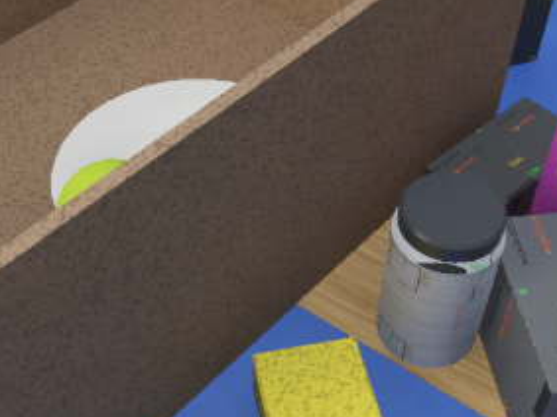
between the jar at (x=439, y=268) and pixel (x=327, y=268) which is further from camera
pixel (x=327, y=268)

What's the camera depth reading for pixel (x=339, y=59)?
approximately 49.7 centimeters

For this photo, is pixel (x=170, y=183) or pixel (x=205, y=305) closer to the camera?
pixel (x=170, y=183)

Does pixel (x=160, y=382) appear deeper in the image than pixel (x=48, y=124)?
no

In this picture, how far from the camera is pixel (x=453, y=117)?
approximately 67.7 centimeters

